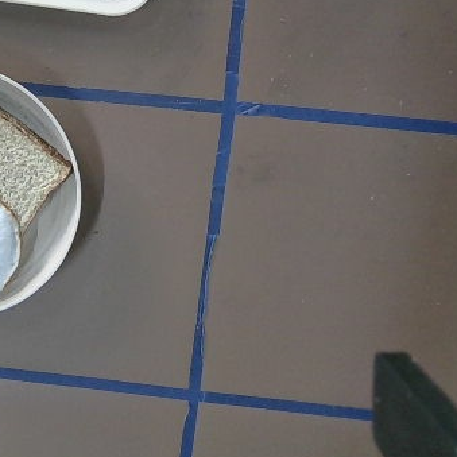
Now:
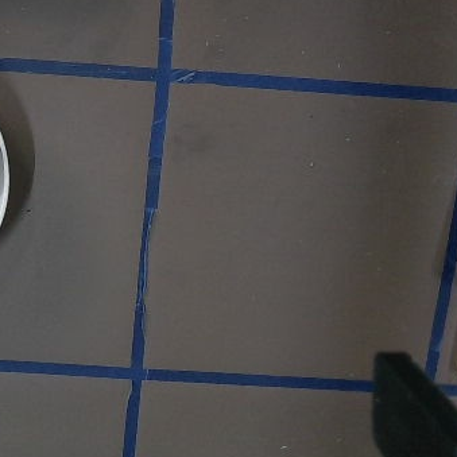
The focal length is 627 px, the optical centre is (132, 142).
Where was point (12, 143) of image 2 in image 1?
[85, 168]
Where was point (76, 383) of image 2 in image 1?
[135, 401]
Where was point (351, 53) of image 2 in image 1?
[413, 90]
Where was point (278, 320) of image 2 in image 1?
[335, 349]
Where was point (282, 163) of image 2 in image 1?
[343, 196]
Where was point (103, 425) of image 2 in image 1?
[159, 444]
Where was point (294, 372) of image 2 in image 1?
[350, 403]
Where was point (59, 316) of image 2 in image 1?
[122, 334]
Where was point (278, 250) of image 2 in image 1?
[337, 280]
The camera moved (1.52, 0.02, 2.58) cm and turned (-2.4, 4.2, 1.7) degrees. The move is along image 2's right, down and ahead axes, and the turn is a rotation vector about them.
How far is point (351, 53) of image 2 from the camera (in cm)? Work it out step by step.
Match in image 1: (413, 90)
Lens distortion: small
Without the rotation = (413, 90) rotated by (2.4, -4.2, -1.7) degrees = (359, 58)
Disparity in x = 359 - 351 = 8 px, too small to triangulate
Estimated depth ≈ 46.0 cm
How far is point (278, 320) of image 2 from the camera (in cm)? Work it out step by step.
Match in image 1: (335, 349)
Lens distortion: small
Without the rotation = (335, 349) rotated by (2.4, -4.2, -1.7) degrees = (289, 311)
Disparity in x = 289 - 278 = 11 px
Pixels from centre = 289 - 132 = 157 px
Depth = (focal length · move right - pixels from centre · move ahead) / disparity = (627 · 1.52 - 157 · 2.58) / 11 = (953.04 - 405.06) / 11 = 547.98 / 11 = 49.8 cm
